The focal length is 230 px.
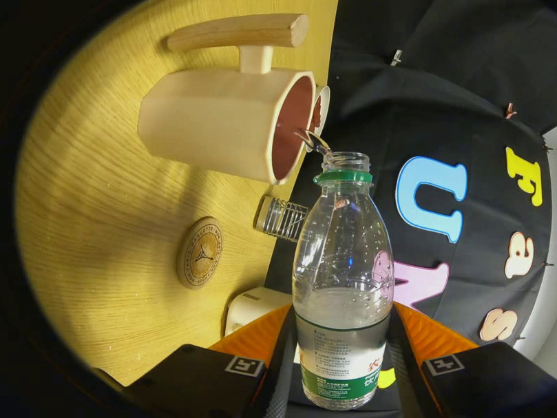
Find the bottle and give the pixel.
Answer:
(341, 244)

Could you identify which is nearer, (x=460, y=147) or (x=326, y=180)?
(x=326, y=180)

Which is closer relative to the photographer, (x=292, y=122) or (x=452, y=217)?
(x=292, y=122)

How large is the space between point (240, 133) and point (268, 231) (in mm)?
320

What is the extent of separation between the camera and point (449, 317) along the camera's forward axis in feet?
1.82

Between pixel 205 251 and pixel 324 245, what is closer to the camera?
pixel 324 245

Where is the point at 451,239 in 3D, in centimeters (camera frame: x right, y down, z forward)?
(59.9, 13.0, 61.9)

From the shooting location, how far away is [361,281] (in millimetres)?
98

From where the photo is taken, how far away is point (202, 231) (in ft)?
0.82

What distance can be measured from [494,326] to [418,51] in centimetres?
149.4

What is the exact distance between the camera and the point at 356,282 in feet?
0.32

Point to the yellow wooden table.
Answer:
(104, 230)

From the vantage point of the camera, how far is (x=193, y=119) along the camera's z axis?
11.0 centimetres

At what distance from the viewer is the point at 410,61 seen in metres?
0.70

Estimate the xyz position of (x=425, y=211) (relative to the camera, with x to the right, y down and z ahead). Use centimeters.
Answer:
(49.7, 1.0, 65.5)

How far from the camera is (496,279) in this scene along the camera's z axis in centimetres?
54.6

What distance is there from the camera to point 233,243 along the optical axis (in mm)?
351

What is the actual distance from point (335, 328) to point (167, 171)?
180mm

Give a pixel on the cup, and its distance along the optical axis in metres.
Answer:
(229, 124), 0.106 metres

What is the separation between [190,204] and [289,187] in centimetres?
42.6
